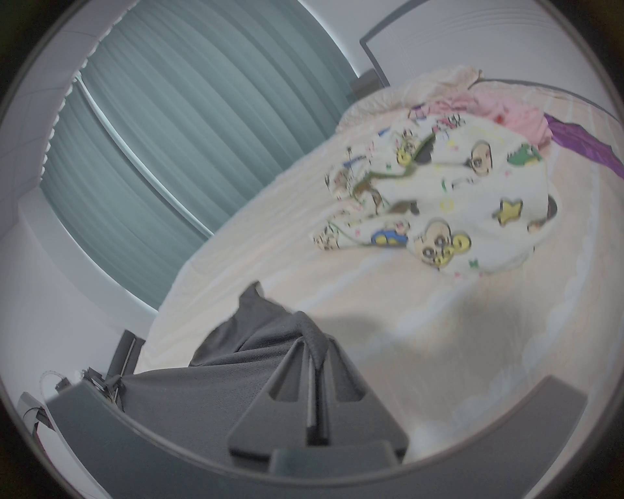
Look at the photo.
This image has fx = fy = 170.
Point (169, 193) and point (332, 216): which is further from the camera? Point (169, 193).
How much greater is the camera distance to point (294, 144) than to point (418, 223), in m? Approximately 1.028m.
Kindly provide the distance between point (294, 144) and point (418, 223). Give it in m. Approximately 1.315m.
Is point (451, 242) nearer the camera than point (267, 182) is? True or false? True.
Need depth of point (189, 308) from the camera. Give it in m. Approximately 0.435m.
Can you estimate how far point (189, 308) is from point (332, 216), in m? Approximately 0.503m.
